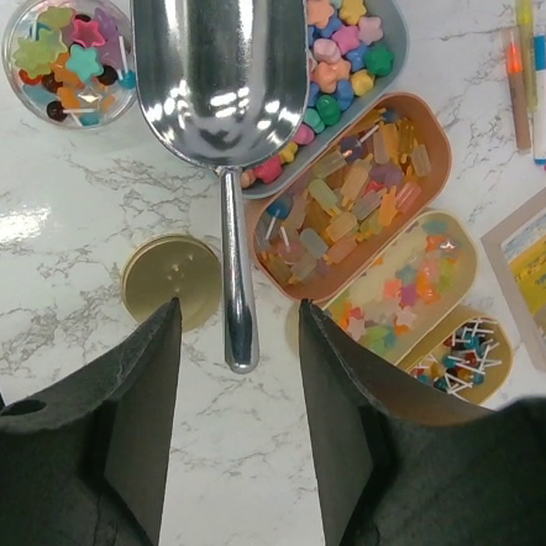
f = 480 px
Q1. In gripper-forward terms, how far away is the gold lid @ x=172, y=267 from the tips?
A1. 16.3 cm

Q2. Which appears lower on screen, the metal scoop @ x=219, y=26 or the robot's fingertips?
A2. the robot's fingertips

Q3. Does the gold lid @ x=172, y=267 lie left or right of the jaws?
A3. left

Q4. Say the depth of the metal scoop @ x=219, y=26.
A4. 13.8 cm

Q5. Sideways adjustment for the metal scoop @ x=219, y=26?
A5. 0.5 cm to the left

